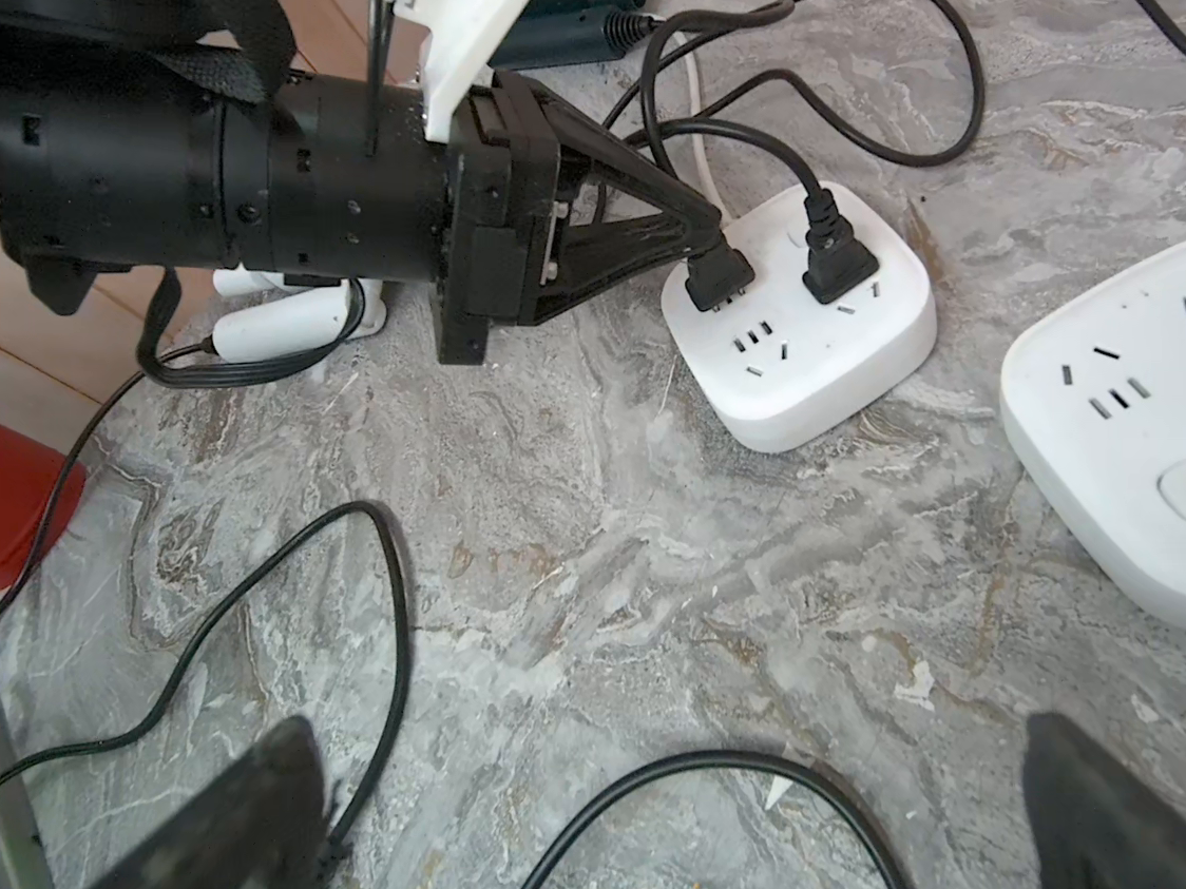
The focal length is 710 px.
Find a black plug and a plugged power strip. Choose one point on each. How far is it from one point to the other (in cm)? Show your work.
Black plug: pixel (841, 259), depth ≈ 27.1 cm
Plugged power strip: pixel (792, 360), depth ≈ 27.3 cm
Difference in the image plane ≈ 4.0 cm
Depth difference = 27.3 - 27.1 = 0.2 cm
Total distance = √(difference in the image plane² + depth difference²) = √(4.0² + 0.2²) = 4.0 cm
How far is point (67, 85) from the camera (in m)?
0.173
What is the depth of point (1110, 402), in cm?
21.8
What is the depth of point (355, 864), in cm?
26.8
